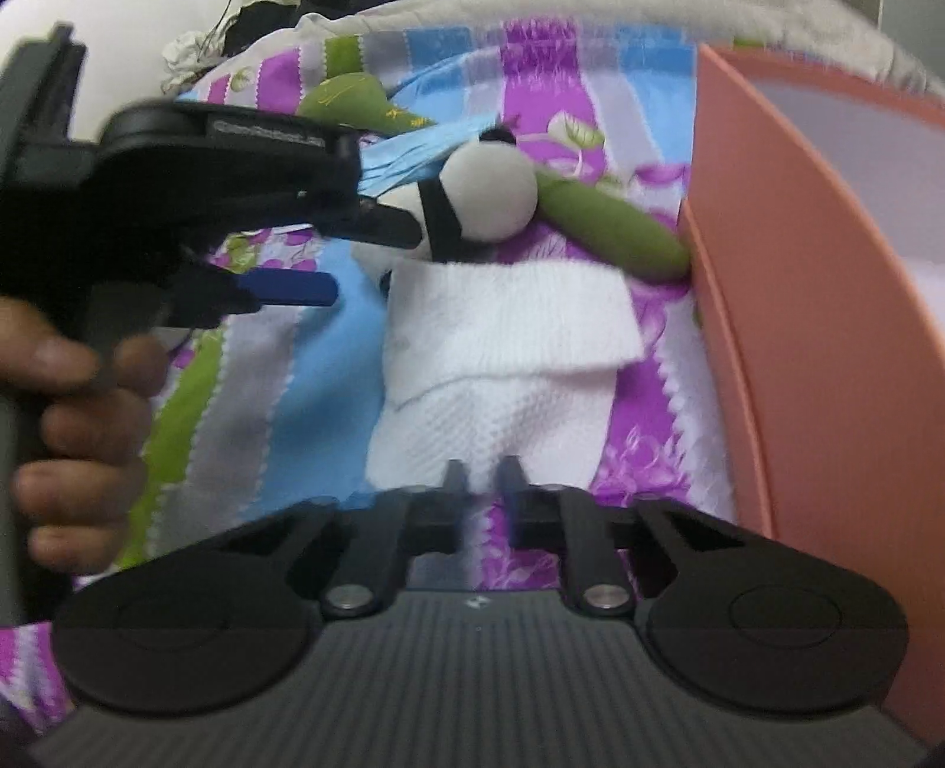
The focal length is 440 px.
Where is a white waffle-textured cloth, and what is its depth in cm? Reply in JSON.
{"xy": [500, 361], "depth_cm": 17.7}
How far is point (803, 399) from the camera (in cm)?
9.6
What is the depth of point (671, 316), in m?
0.204
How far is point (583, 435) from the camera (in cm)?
16.7
